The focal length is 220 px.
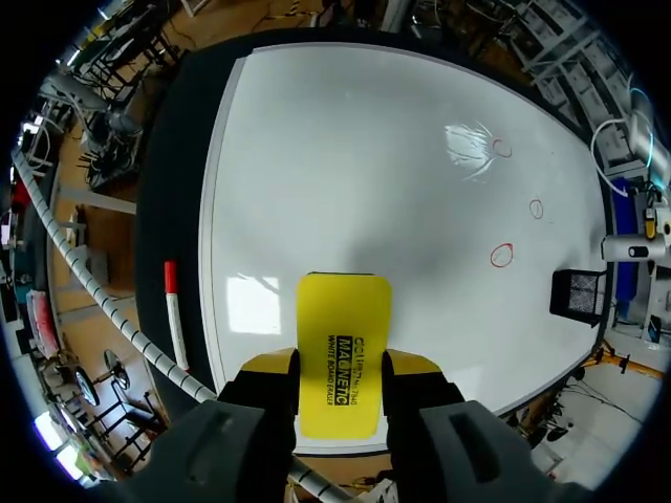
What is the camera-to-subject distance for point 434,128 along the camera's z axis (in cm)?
21.9

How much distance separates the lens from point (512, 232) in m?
0.226

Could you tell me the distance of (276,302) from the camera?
0.211m

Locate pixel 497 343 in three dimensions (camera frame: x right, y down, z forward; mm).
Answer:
(211, 117, 226)

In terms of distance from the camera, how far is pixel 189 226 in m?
0.208

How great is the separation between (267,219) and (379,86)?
0.214m

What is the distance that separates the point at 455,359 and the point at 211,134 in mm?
407

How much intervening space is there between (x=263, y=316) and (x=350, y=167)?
0.581 feet

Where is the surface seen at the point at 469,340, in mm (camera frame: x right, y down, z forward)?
(156, 102, 223)

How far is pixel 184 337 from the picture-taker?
20.9 centimetres

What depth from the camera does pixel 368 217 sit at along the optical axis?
0.215 m

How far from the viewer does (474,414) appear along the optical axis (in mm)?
45

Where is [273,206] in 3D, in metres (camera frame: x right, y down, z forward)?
(-0.068, -0.050, 0.209)

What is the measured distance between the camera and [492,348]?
0.741 feet

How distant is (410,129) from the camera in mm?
217

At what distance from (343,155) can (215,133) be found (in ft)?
0.523

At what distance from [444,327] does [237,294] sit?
0.744ft

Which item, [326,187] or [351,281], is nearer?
[351,281]

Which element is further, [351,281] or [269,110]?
[269,110]

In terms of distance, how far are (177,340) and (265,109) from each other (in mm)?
295

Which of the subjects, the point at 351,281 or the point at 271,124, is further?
the point at 271,124
